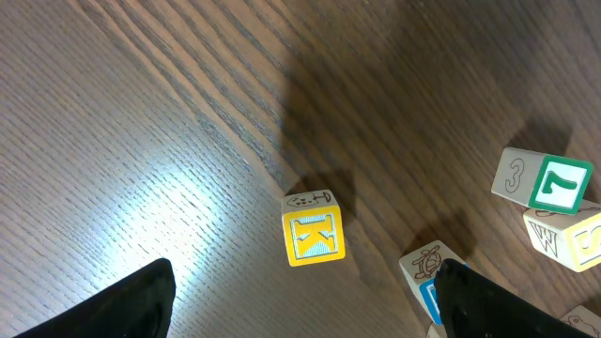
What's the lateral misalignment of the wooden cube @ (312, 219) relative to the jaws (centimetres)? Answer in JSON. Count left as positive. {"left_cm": -0.6}
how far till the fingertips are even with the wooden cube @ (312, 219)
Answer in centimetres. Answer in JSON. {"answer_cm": 5.7}
